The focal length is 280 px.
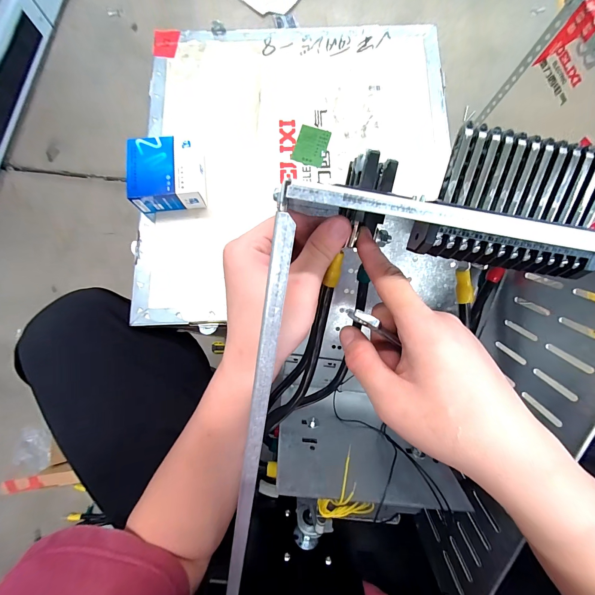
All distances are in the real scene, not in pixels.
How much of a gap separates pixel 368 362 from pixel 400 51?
0.486 meters

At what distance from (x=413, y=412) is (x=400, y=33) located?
543 mm

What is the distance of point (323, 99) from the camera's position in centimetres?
41.5

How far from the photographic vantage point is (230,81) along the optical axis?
0.420m

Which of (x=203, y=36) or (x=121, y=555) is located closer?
(x=121, y=555)

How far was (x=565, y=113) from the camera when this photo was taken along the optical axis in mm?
515

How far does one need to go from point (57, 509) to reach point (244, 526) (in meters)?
0.902

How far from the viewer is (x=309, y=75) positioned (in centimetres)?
42.1

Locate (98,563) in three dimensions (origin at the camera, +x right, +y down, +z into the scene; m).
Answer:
(-0.171, 0.228, 0.244)

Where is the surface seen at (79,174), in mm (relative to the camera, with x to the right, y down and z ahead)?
(-691, -389, 899)

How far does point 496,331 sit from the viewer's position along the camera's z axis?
30.7cm

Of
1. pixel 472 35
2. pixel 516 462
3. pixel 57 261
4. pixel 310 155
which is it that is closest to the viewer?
pixel 516 462

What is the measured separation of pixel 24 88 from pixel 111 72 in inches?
10.79

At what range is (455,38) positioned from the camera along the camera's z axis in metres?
1.056

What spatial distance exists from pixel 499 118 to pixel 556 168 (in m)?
0.658

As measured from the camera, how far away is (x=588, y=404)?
0.207m

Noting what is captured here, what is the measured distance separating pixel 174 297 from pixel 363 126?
1.168ft

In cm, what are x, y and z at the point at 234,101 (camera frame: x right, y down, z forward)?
(-9.2, -28.6, 41.3)

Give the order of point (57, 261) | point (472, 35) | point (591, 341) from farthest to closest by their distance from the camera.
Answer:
point (472, 35), point (57, 261), point (591, 341)

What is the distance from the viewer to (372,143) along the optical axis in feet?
1.325

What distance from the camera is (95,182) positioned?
0.892 meters

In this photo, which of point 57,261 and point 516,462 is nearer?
point 516,462

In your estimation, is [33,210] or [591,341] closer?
[591,341]
